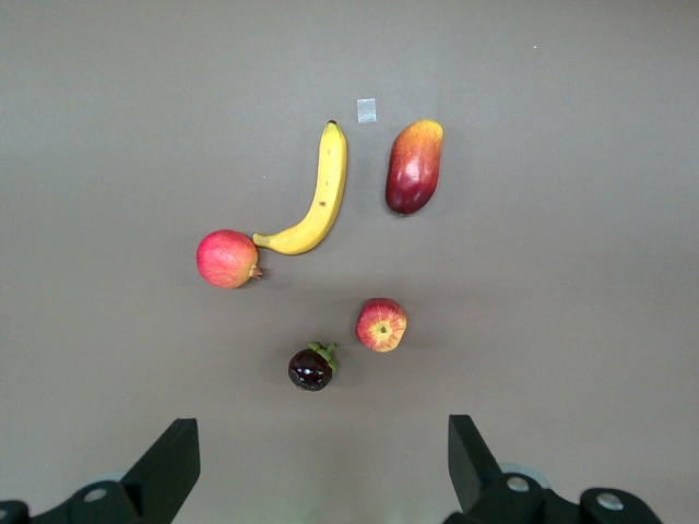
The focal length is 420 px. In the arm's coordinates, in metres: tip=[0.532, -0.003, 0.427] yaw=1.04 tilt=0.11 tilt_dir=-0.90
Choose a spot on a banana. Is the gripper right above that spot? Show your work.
Banana: pixel (301, 237)
Where the gripper would land: (357, 252)
Gap right in the image ≈ -0.071 m
Gap up in the image ≈ 0.027 m
Image right, in the arm's axes = (cos(yaw), sin(yaw)) = (cos(1.04), sin(1.04)) = (0.506, 0.862)
Image up, in the arm's axes = (-sin(yaw), cos(yaw)) = (-0.862, 0.506)
Move = gap right · image right + gap up · image up = -0.071 · (0.506, 0.862) + 0.027 · (-0.862, 0.506) = (-0.059, -0.048) m
New position = tip + move = (0.532, -0.003) + (-0.059, -0.048) = (0.473, -0.051) m
Distance to move = √((-0.059)² + (-0.048)²) = 0.076 m
Lined up (within 0.02 m)? 0.076 ≥ 0.02, so no
